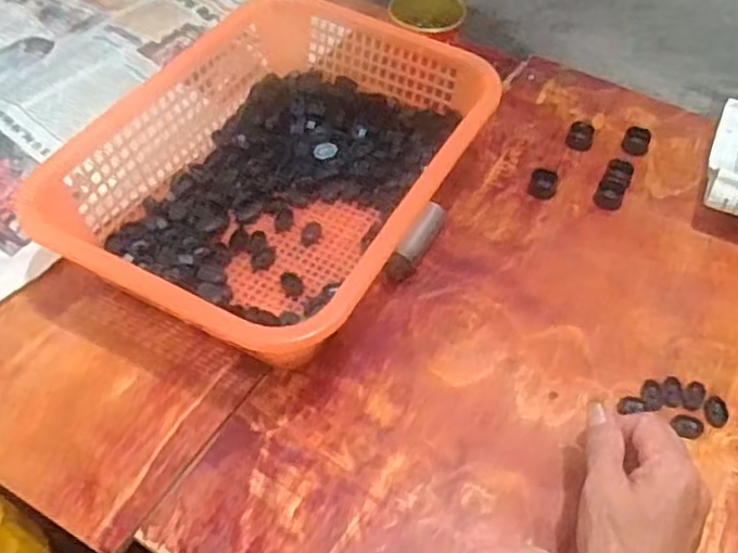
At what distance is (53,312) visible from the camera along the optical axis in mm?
558

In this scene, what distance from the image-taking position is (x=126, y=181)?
0.586 m

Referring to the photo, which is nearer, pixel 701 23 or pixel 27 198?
pixel 27 198

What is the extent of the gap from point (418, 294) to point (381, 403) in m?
0.101

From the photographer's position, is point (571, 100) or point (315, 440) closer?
point (315, 440)

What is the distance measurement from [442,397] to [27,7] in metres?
0.632

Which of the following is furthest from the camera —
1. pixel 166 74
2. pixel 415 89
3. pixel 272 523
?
pixel 415 89

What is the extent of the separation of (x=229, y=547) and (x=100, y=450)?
114 millimetres

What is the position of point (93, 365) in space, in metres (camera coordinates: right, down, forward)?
(-0.196, 0.065, 0.533)

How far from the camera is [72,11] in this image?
0.798 metres

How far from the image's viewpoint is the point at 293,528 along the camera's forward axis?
458 millimetres

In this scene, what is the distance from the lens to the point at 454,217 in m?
0.615

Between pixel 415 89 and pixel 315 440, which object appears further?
pixel 415 89

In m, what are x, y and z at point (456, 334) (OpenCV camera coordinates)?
(0.070, 0.045, 0.546)

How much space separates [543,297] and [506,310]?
33 millimetres

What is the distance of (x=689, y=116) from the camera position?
0.694 meters

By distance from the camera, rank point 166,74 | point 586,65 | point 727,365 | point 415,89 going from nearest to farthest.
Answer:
point 727,365 → point 166,74 → point 415,89 → point 586,65

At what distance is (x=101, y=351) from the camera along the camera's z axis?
0.538 meters

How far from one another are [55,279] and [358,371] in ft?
0.810

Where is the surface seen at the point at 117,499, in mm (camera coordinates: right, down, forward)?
(-160, 144, 474)

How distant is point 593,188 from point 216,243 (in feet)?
1.100

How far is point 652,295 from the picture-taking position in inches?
22.09

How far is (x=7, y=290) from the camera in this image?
1.875 ft
